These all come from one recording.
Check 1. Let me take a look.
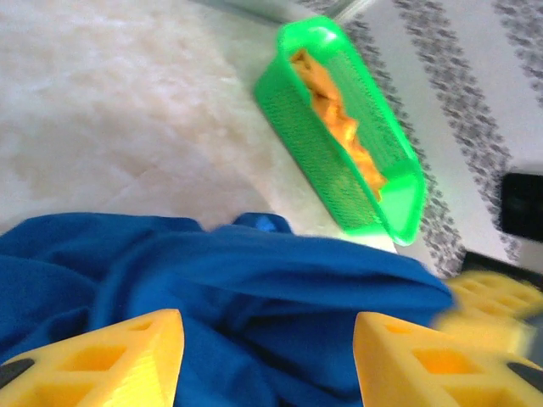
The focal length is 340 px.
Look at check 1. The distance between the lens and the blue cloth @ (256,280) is seventeen centimetres.
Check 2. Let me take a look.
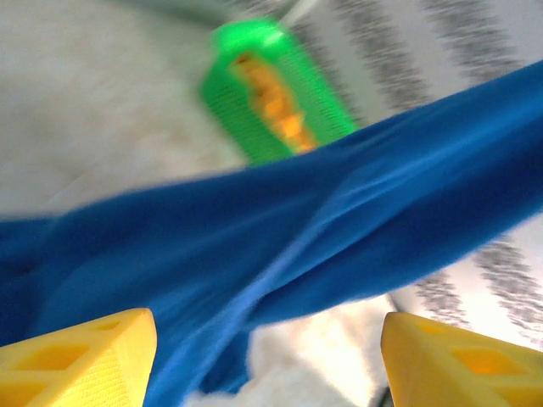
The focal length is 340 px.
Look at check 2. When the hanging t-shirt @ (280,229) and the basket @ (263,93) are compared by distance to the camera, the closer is the hanging t-shirt.
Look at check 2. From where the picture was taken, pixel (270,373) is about forty centimetres away.
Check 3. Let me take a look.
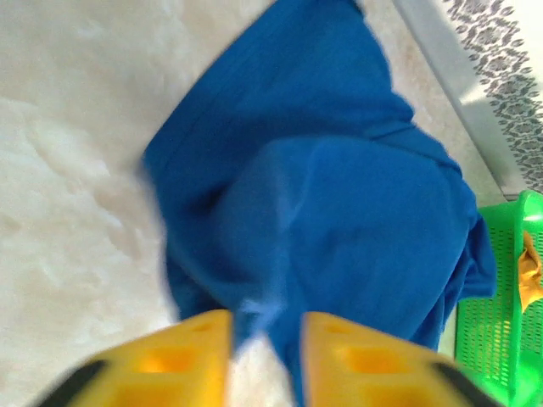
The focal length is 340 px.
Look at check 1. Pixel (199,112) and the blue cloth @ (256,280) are thirty-one centimetres apart.
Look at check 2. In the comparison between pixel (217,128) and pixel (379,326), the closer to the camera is pixel (217,128).
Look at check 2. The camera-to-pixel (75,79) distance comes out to thirty-eight centimetres.
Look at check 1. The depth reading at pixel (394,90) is seventy centimetres.
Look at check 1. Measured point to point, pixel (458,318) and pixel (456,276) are five centimetres apart.
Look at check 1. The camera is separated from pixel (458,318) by sixteen centimetres.
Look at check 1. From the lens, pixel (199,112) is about forty-three centimetres away.
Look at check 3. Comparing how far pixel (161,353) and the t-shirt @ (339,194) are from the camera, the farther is the t-shirt @ (339,194).
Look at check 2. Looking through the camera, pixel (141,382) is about nine centimetres away.
